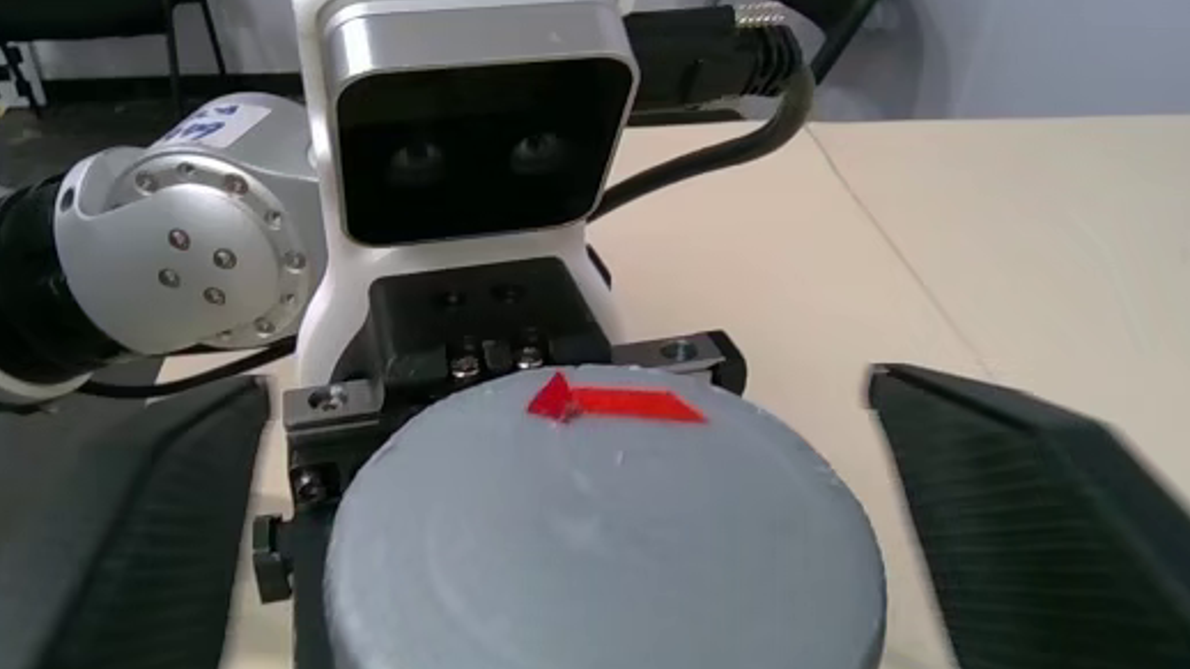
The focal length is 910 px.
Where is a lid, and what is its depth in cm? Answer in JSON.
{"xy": [600, 585], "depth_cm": 7.0}
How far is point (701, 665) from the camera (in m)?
0.065
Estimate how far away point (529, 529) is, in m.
0.074
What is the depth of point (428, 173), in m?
0.137
